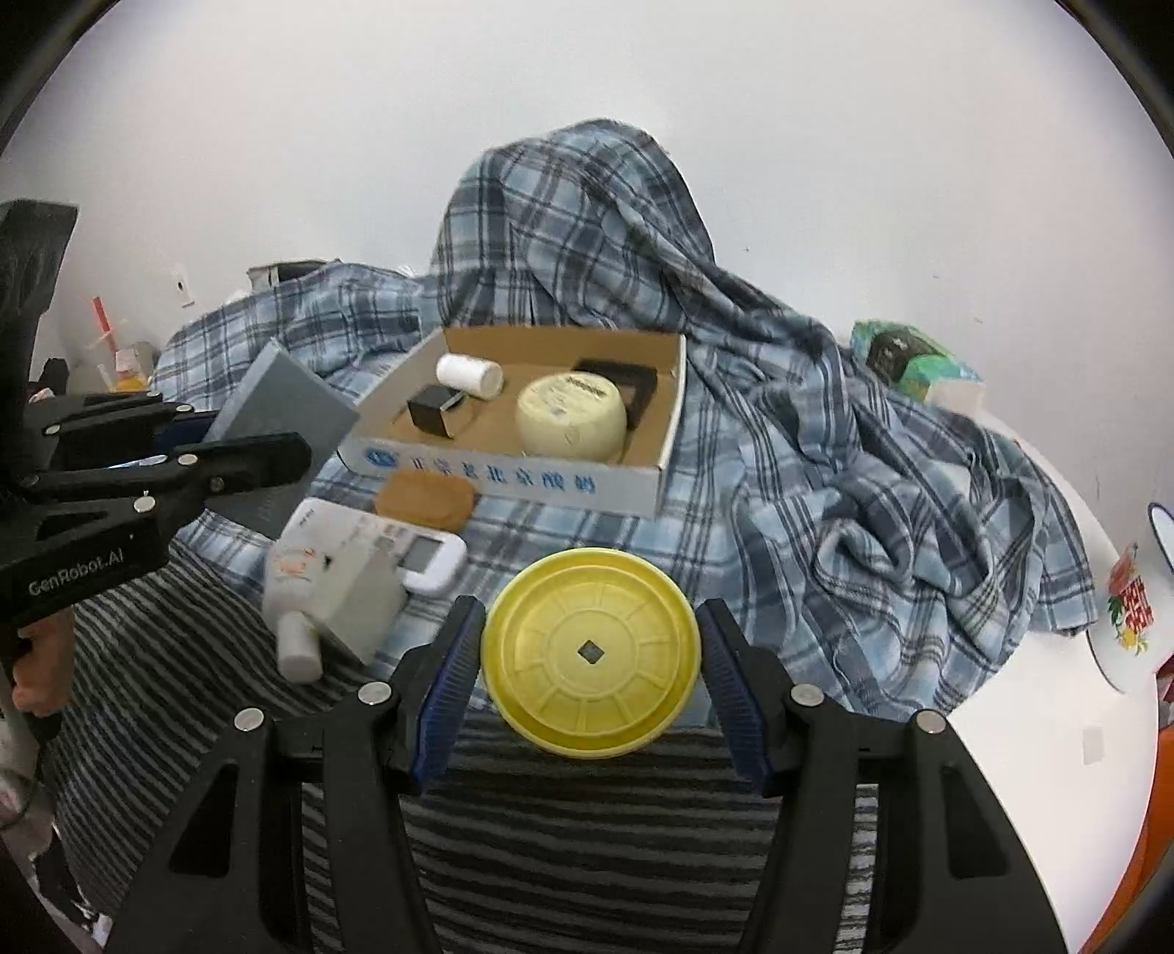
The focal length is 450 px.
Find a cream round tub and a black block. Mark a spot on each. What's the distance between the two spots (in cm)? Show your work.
Cream round tub: at (571, 423), depth ≈ 26.6 cm
Black block: at (434, 412), depth ≈ 32.5 cm
Gap across the image ≈ 10.8 cm
Depth gap = 32.5 - 26.6 = 5.9 cm
Straight-line distance = √(gap across the image² + depth gap²) = √(10.8² + 5.9²) = 12.3 cm
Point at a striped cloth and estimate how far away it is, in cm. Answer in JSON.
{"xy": [588, 845], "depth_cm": 11.1}
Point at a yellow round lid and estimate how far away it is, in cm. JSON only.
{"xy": [591, 654], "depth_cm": 11.6}
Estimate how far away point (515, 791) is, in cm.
13.1
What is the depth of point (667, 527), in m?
0.265
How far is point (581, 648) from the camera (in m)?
0.117
